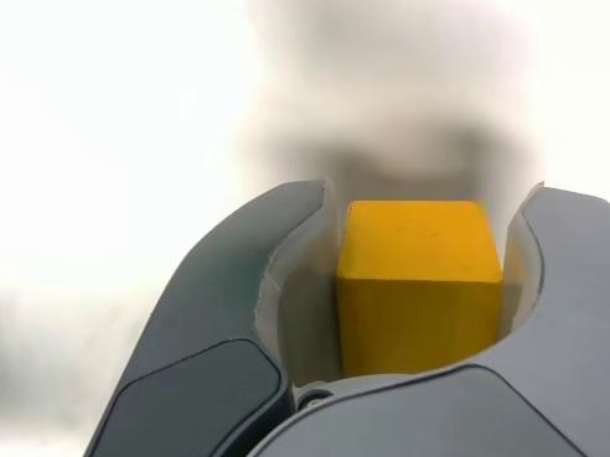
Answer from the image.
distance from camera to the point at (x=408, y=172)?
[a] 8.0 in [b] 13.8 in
a
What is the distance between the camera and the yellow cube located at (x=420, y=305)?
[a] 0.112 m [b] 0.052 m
a
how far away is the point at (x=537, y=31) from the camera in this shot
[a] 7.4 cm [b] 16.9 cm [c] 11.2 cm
b
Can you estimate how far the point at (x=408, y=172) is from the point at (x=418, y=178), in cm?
0.5 cm
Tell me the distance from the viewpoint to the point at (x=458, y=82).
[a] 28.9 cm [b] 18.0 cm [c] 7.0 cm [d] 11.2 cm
b
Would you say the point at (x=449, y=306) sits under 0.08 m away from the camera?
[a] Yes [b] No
b
